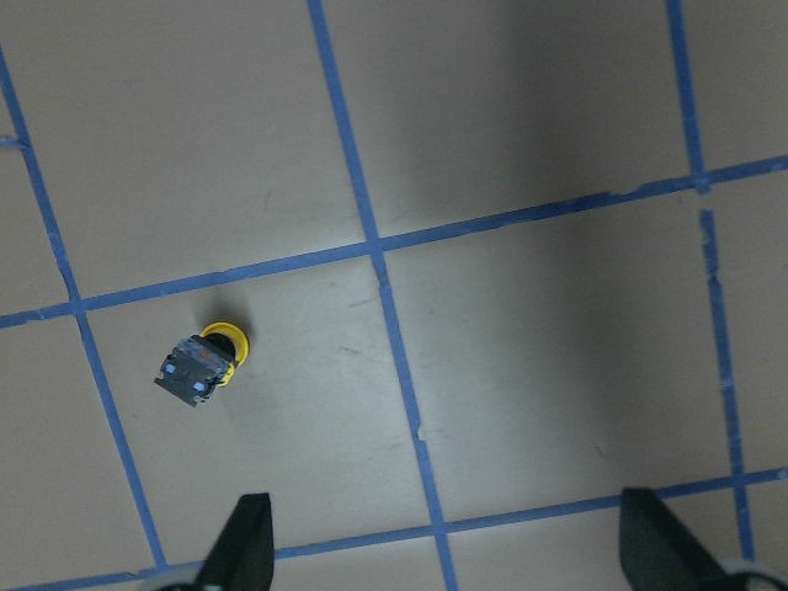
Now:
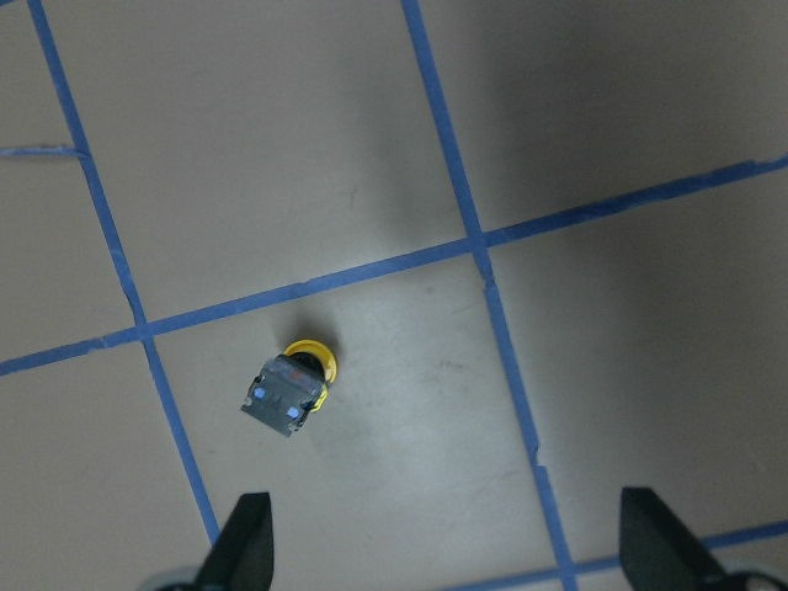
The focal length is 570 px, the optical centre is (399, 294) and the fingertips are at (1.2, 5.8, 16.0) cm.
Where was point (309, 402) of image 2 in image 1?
[215, 378]
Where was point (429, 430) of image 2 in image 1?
[327, 405]
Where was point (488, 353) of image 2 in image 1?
[380, 342]
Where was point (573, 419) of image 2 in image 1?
[450, 402]
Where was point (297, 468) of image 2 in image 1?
[211, 433]
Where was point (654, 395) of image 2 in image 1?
[518, 385]
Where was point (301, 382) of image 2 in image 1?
[208, 360]
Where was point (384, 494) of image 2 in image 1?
[287, 459]
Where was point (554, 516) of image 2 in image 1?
[431, 483]
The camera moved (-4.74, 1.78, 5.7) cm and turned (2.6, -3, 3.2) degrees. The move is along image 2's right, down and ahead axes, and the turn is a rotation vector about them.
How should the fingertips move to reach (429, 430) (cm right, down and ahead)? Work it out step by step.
In image 1: (327, 405)
Lens distortion: small
With the camera's turn undone = (327, 405) rotated by (-2.6, 3, -3.2) degrees = (364, 435)
Shift in x = 364 − 429 = -65 px
Pixels from centre = 364 − 399 = -35 px
Depth = (focal length × move right − pixels from centre × move ahead) ÷ shift = (570 × (-4.74) − (-35) × 5.7) ÷ (-65) = (-2701.8 − (-199.5)) ÷ (-65) = -2502.3 ÷ (-65) = 38.5 cm
Right of the camera = (x − centre x) × depth ÷ focal length = (429 − 399) × 38.5 ÷ 570 = 2.0 cm
Down from the camera = (y − centre y) × depth ÷ focal length = (430 − 294) × 38.5 ÷ 570 = 9.2 cm
Offset = (right, down, depth) − fingertips = (2.0, 9.2, 38.5) − (1.2, 5.8, 16.0) = (0.8, 3.4, 22.5) cm
If I closed now, would that point be between the fingertips? no
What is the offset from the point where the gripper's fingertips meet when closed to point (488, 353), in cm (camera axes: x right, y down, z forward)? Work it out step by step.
In image 1: (380, 342)
Lens distortion: small
With the camera's turn undone = (380, 342) rotated by (-2.6, 3, -3.2) degrees = (413, 368)
Shift in x = 413 − 488 = -75 px
Pixels from centre = 413 − 399 = 14 px
Depth = (focal length × move right − pixels from centre × move ahead) ÷ shift = (570 × (-4.74) − 14 × 5.7) ÷ (-75) = (-2701.8 − 79.8) ÷ (-75) = -2781.6 ÷ (-75) = 37.1 cm
Right of the camera = (x − centre x) × depth ÷ focal length = (488 − 399) × 37.1 ÷ 570 = 5.8 cm
Down from the camera = (y − centre y) × depth ÷ focal length = (353 − 294) × 37.1 ÷ 570 = 3.8 cm
Offset = (right, down, depth) − fingertips = (5.8, 3.8, 37.1) − (1.2, 5.8, 16.0) = (4.6, -2.0, 21.1) cm
If I closed now, would that point be between the fingertips? no
